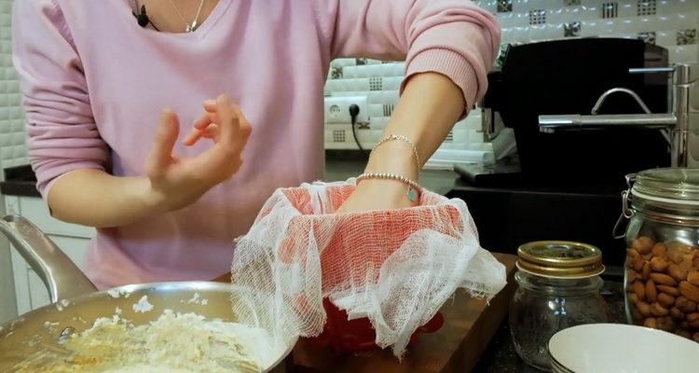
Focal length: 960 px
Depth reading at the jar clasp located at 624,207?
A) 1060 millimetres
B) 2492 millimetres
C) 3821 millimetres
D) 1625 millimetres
A
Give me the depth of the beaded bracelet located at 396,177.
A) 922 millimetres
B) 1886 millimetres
A
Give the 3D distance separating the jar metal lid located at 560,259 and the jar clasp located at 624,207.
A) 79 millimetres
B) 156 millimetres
B
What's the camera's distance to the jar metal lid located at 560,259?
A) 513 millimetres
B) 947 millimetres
B
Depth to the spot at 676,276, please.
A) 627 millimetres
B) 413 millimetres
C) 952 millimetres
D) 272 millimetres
C
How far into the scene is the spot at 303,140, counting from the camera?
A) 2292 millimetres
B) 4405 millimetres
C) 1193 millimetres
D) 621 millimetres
C
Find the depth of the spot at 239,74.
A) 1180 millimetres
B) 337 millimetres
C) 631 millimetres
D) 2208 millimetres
A
